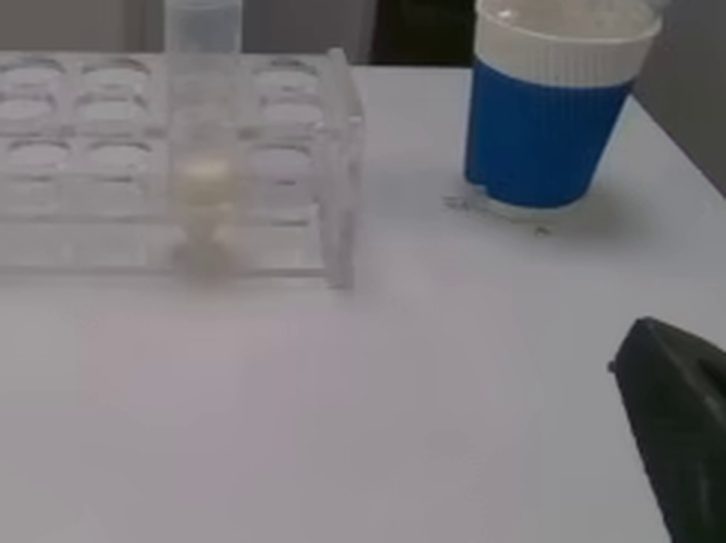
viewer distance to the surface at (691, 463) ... 0.11 m
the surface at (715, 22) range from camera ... 1.63 m
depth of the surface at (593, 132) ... 0.47 m
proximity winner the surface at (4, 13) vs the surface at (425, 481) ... the surface at (425, 481)
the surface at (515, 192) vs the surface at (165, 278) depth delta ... 0.07 m
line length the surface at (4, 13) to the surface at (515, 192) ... 0.96 m
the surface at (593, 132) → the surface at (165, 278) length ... 0.20 m
